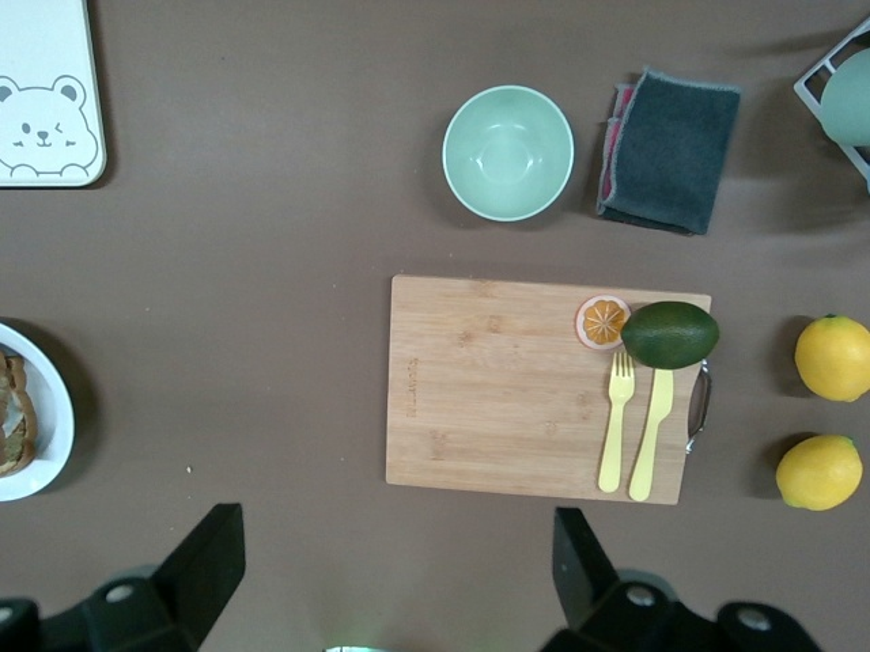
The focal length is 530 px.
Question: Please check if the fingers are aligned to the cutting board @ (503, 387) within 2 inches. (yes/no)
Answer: No.

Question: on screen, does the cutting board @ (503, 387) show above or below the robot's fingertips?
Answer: Above.

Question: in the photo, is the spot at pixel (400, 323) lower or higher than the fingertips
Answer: Higher.

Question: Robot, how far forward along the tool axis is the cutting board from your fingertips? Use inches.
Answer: About 15.7 inches.

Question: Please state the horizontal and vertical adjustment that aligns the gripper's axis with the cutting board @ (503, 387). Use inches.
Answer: Right by 3.3 inches and down by 2.0 inches.

